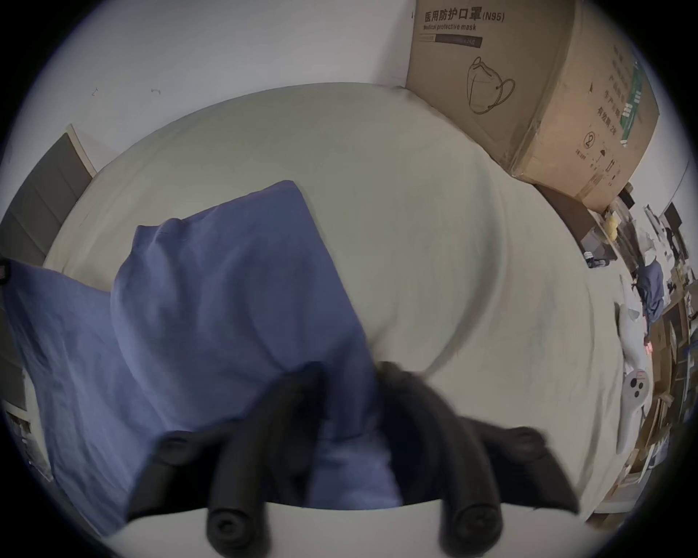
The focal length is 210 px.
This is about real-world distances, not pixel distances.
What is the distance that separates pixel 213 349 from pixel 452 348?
14.9 centimetres

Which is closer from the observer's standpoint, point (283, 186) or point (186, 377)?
point (186, 377)

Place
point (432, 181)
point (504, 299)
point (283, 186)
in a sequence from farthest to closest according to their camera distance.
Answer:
point (432, 181)
point (283, 186)
point (504, 299)

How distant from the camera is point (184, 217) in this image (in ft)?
0.518

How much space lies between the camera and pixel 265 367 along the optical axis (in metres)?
0.110

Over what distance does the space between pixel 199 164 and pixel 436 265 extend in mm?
316

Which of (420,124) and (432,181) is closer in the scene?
(432,181)

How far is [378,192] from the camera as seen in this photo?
174mm

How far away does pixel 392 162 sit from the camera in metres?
0.203

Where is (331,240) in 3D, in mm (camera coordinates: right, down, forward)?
(-13, -28, 146)

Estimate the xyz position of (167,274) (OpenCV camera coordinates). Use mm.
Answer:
(-143, -4, 122)

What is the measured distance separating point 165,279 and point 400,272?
17.7cm

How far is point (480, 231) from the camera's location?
0.158m

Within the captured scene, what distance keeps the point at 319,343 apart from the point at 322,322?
13mm

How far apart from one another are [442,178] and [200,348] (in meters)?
0.269

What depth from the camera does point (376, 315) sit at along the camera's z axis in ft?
0.397

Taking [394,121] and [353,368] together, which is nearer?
[353,368]

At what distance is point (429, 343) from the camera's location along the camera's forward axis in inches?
4.46

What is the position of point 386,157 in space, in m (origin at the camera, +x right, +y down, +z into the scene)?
(0.043, -0.138, 0.207)

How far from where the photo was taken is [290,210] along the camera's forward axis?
15.7 centimetres

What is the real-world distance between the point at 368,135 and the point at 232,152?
188mm

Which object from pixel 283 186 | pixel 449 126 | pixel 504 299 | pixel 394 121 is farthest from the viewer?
pixel 449 126

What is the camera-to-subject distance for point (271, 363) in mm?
111
